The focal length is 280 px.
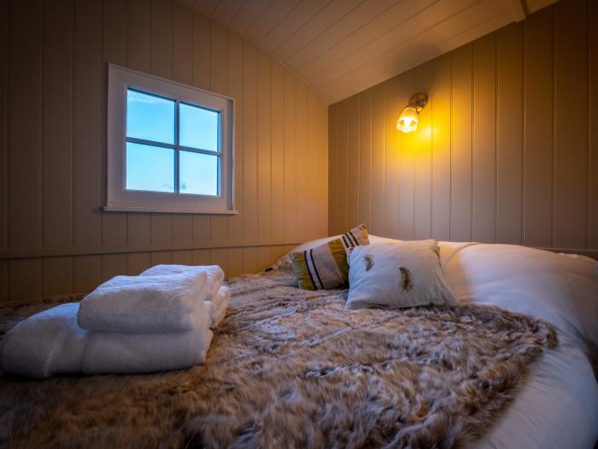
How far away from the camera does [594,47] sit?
1.16 metres

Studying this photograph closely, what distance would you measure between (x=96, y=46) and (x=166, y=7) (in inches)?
19.2

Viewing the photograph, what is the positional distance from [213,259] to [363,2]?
1720 mm

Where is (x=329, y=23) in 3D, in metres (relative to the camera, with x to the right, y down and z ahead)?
(0.18, -1.21, 1.67)

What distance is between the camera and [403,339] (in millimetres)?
734

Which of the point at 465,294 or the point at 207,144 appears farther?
the point at 207,144

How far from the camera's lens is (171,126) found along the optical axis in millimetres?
1716

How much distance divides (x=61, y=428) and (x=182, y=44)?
6.37 ft

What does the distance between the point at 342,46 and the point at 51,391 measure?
2.09 m

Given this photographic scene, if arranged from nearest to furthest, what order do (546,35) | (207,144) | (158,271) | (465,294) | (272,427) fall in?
(272,427), (158,271), (465,294), (546,35), (207,144)

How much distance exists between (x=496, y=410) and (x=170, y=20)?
2233 millimetres

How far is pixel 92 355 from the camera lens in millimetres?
554

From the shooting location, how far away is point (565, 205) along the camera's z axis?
124 cm

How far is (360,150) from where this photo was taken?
2.11 meters

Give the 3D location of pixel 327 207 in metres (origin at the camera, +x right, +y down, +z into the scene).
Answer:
(0.25, -0.15, 2.42)

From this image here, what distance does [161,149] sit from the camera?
1.68m

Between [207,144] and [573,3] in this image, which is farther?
[207,144]

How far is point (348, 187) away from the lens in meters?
2.22

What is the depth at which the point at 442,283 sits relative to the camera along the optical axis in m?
1.06

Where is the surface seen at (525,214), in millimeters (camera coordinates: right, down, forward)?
(1104, -50, 1347)

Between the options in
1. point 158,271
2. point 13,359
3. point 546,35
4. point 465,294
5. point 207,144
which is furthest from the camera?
point 207,144

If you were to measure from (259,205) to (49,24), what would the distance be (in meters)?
1.41
